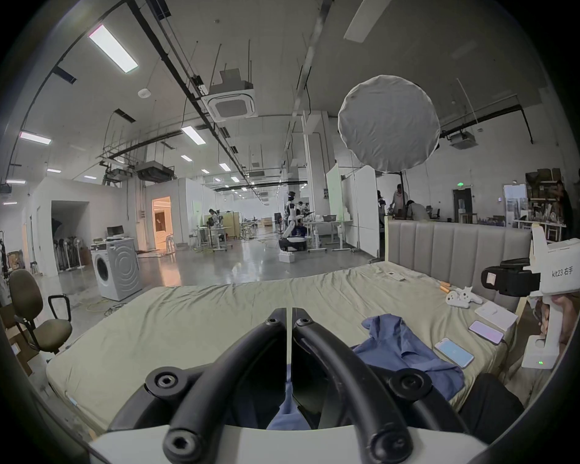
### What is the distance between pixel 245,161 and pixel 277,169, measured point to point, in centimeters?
Somewhere around 172 cm.

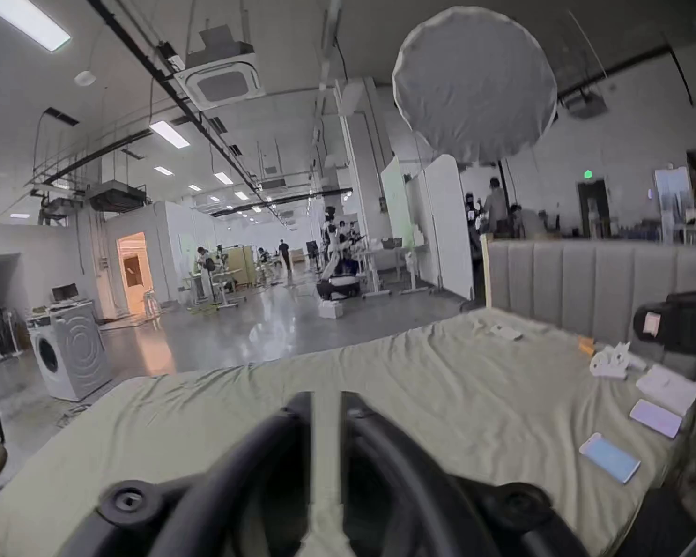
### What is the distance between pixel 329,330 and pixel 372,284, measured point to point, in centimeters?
Somewhere around 198 cm.

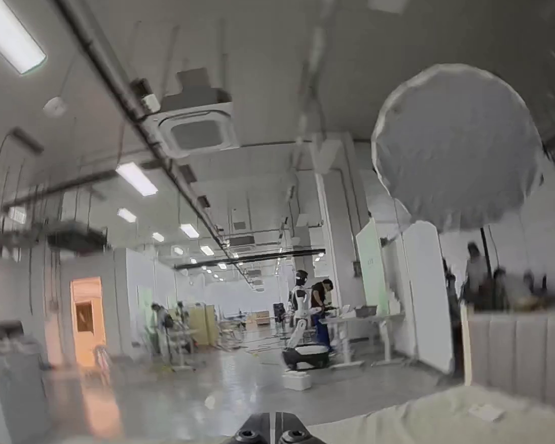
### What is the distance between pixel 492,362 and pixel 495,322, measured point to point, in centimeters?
Somewhere around 19 cm.

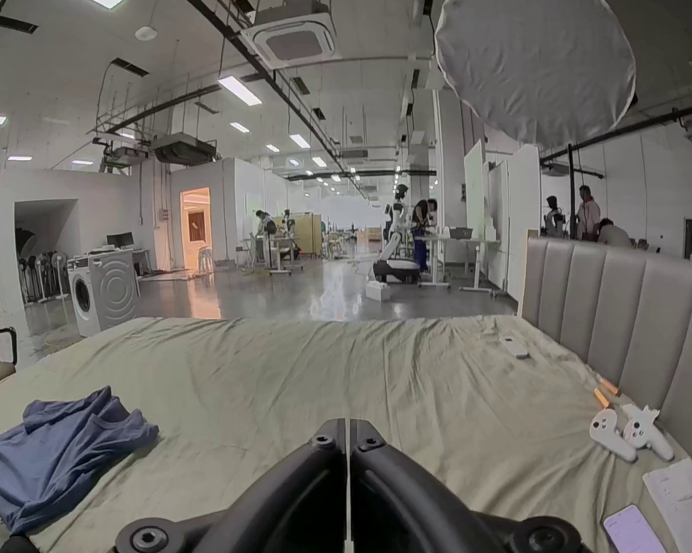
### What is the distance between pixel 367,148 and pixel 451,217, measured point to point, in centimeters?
Somewhere around 372 cm.

